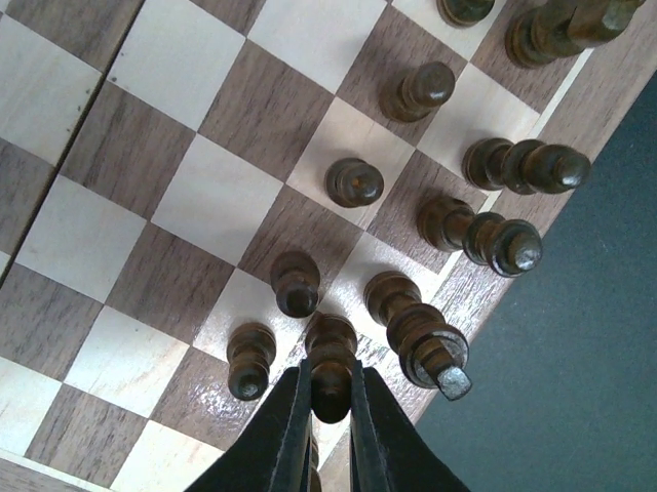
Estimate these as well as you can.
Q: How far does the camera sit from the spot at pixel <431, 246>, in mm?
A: 133 mm
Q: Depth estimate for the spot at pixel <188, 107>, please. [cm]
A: 11.6 cm
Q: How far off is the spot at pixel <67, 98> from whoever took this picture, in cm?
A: 11.3 cm
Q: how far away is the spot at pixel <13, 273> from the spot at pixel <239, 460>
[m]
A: 0.109 m
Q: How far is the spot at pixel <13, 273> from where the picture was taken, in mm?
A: 121 mm
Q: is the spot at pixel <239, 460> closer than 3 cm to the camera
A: no
